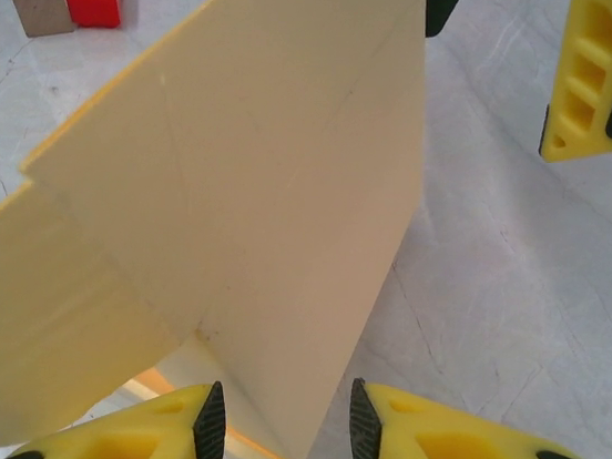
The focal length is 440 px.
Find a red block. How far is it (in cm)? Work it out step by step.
Pixel: (93, 2)
Edges: (67, 2), (120, 2)
Apparent size = 120 - 67 = 53 px
Physical size: about 3.3 cm
Depth = focal length * physical size / apparent size = 440 * 3.3 / 53 = 27.4 cm
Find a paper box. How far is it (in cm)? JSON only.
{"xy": [264, 176], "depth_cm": 9.2}
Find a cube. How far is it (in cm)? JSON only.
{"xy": [40, 4], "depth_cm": 27.6}
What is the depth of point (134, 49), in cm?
30.0
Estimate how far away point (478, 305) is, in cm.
24.3
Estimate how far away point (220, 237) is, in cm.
8.3
